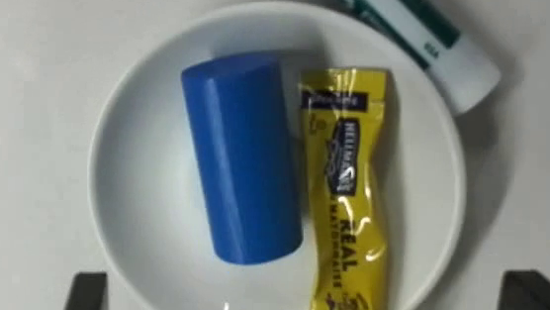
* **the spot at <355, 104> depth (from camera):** 233 mm
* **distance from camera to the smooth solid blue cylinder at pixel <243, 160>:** 219 mm
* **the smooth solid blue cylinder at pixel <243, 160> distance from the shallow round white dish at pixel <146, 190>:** 48 mm
